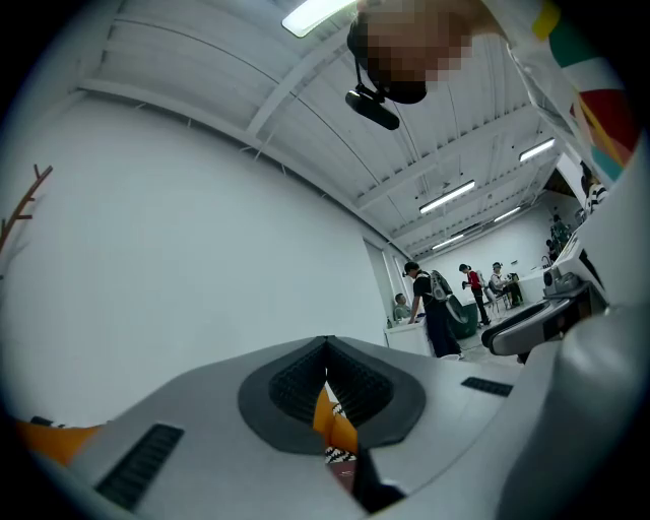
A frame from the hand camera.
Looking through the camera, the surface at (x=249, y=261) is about 3.1ft away.
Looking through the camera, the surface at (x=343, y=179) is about 7.2ft away.
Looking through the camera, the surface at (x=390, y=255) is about 14.2ft away.
